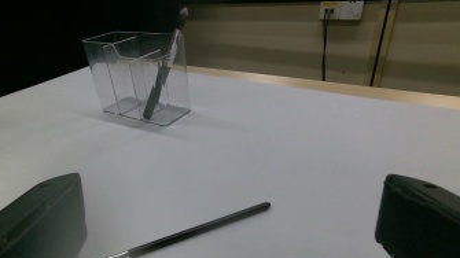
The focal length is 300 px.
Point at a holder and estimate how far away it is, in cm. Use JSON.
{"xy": [133, 59], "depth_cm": 34.6}
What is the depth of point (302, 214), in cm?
22.9
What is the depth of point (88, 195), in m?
0.274
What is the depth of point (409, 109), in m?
0.359
